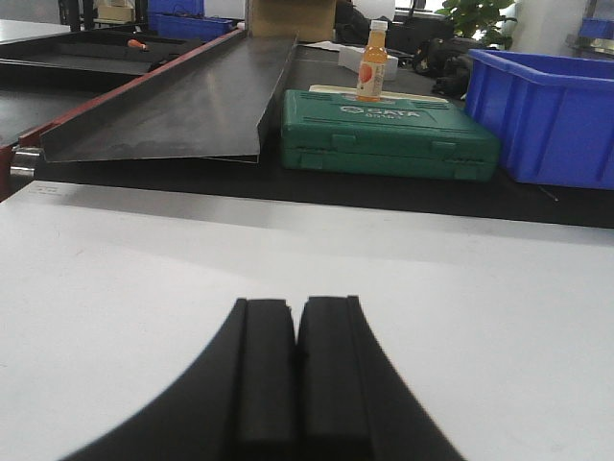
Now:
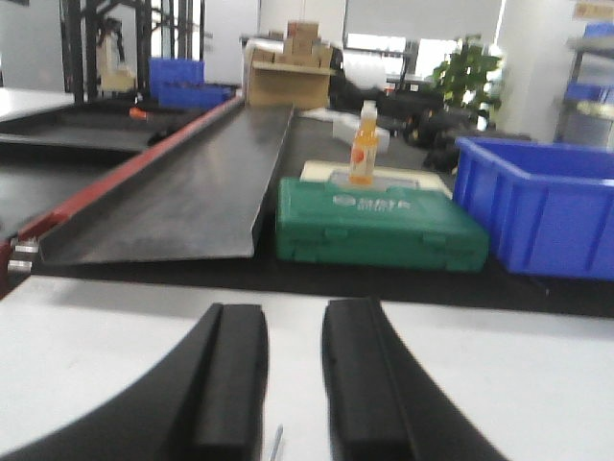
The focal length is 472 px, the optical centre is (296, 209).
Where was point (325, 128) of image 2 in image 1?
[331, 57]
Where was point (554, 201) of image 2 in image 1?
[569, 105]
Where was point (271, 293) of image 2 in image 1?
[278, 202]
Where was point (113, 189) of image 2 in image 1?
[114, 99]
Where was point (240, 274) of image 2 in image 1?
[245, 180]
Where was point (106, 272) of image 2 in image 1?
[110, 177]
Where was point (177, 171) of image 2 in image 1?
[178, 89]
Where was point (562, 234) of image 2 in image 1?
[576, 141]
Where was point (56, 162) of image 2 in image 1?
[54, 87]
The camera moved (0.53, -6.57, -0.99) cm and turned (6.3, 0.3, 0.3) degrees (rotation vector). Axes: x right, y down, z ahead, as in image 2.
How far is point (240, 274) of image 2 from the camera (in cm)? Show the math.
In image 1: (245, 180)
Lens distortion: small
Corrected for the turn = (245, 180) rotated by (-6.3, -0.3, -0.3) degrees = (243, 232)
Parallax in y = 232 - 274 = -42 px
Pixels from centre = 232 - 209 = 23 px
Depth = (focal length · move down - pixels from centre · move ahead) / parallax = (472 · (-6.57) - 23 · (-0.99)) / (-42) = (-3101.04 - (-22.77)) / (-42) = -3078.27 / (-42) = 73.3 cm
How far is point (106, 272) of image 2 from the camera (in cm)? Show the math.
In image 1: (110, 177)
Lens distortion: small
Corrected for the turn = (110, 177) rotated by (-6.3, -0.3, -0.3) degrees = (107, 230)
Parallax in y = 230 - 272 = -42 px
Pixels from centre = 230 - 209 = 21 px
Depth = (focal length · move down - pixels from centre · move ahead) / parallax = (472 · (-6.57) - 21 · (-0.99)) / (-42) = (-3101.04 - (-20.79)) / (-42) = -3080.25 / (-42) = 73.3 cm
